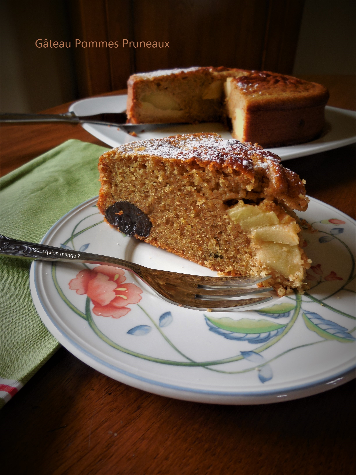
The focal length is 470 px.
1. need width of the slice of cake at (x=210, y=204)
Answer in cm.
6.5 centimetres wide.
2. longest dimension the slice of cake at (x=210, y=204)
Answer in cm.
Roughly 11.0 centimetres at its longest.
